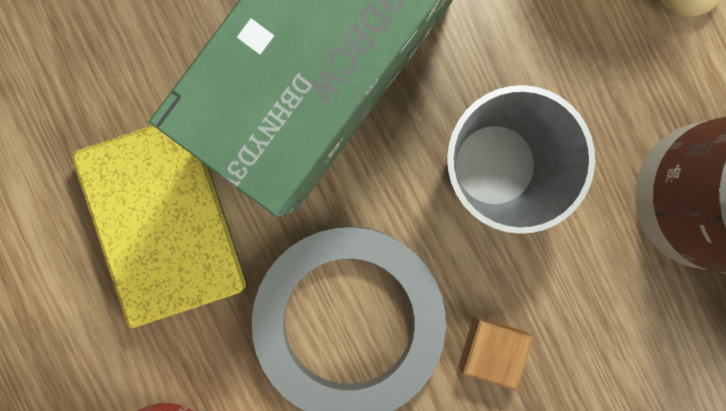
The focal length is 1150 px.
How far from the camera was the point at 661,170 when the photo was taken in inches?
25.06

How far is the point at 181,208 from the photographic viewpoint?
0.65m

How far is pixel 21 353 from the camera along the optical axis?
68.0 cm

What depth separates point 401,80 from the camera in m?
0.68

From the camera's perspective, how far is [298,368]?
2.161ft

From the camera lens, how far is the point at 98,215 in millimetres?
646

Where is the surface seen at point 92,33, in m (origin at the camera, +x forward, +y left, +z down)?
(0.680, 0.161, -0.102)

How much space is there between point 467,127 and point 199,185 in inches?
6.07

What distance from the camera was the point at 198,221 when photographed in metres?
0.65

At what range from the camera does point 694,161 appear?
1.900 feet

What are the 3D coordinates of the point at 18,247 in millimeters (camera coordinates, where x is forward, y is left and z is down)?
(680, 204, 25)

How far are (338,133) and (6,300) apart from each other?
29.2 cm

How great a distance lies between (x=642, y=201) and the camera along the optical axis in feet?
2.20

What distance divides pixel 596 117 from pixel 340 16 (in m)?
0.26

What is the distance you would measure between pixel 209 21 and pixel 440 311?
21.9cm

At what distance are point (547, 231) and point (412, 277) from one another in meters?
0.09

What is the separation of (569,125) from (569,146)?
17 mm

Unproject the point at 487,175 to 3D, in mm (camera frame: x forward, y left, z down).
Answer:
(680, -74, -18)
